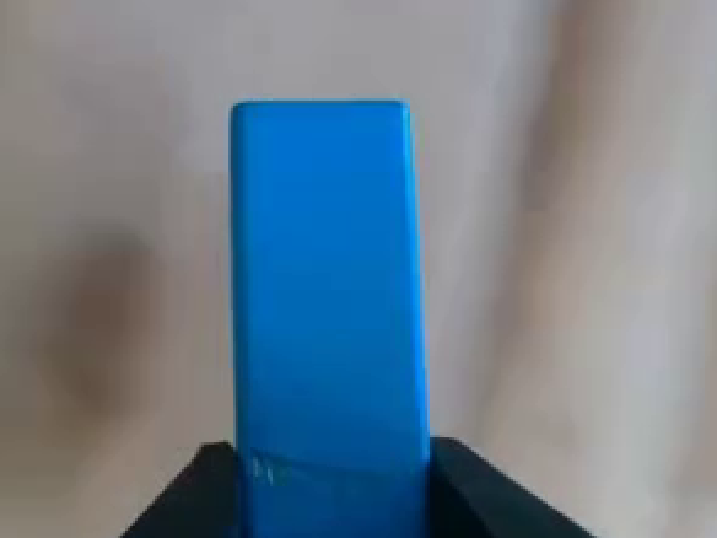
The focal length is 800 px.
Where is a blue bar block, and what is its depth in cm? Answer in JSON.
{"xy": [327, 330], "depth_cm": 9.5}
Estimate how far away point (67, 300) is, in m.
0.133
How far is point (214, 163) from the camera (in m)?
0.137
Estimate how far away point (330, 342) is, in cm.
9.5
